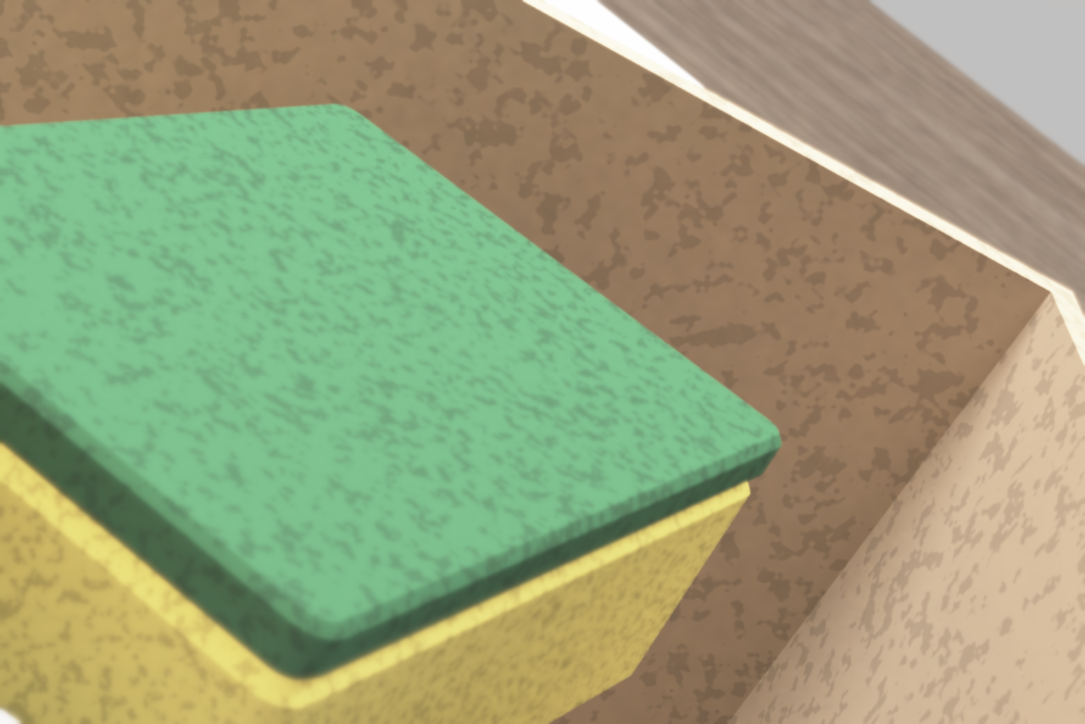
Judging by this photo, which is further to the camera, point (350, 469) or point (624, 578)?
point (624, 578)

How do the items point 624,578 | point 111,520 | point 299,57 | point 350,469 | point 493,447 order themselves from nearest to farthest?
point 111,520
point 350,469
point 493,447
point 624,578
point 299,57

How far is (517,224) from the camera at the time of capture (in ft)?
1.183

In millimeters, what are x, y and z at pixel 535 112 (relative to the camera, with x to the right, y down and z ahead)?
(-1, -34, 353)

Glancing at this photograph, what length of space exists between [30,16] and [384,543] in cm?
14.9

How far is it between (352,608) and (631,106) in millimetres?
157

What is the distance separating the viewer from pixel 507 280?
0.958 feet

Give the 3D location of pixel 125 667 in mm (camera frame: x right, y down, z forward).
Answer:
(-34, 25, 210)

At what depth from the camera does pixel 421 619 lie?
219 millimetres

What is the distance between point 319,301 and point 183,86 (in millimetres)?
100

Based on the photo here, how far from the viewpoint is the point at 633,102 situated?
0.353 m

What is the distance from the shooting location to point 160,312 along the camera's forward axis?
23.7 cm

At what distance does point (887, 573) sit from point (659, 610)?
8.5 cm

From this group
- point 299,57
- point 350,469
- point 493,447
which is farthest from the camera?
point 299,57

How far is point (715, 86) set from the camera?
3875mm

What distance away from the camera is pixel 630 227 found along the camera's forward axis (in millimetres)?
361

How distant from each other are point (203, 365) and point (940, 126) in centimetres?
422.7

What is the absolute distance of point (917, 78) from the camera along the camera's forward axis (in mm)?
4566

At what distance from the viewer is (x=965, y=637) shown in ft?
1.123

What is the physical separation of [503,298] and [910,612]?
102mm

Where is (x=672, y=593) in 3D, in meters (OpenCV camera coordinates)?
(0.015, 0.026, 0.297)

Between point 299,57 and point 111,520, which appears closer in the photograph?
point 111,520
